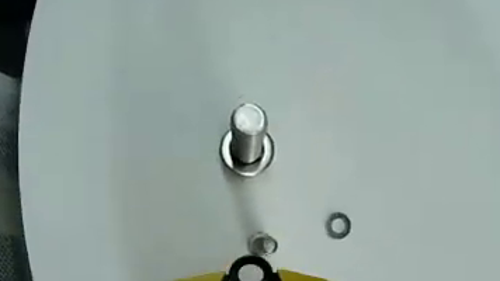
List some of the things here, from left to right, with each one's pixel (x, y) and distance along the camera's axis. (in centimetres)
- silver metal bolt: [247, 122], 14.9 cm
- silver metal bolt: [261, 245], 19.3 cm

